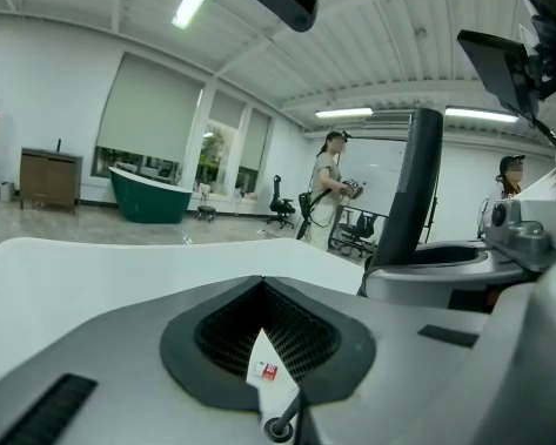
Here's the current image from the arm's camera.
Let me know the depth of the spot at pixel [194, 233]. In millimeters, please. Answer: Maybe 2342 millimeters.
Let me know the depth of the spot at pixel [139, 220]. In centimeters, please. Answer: Its depth is about 197 centimeters.
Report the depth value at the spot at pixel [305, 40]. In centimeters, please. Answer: Roughly 155 centimeters.
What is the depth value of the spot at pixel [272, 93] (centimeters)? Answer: Roughly 316 centimeters from the viewpoint.
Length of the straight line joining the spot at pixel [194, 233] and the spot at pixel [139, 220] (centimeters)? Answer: The distance is about 78 centimeters.
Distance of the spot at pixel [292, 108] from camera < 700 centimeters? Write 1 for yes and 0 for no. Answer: 1
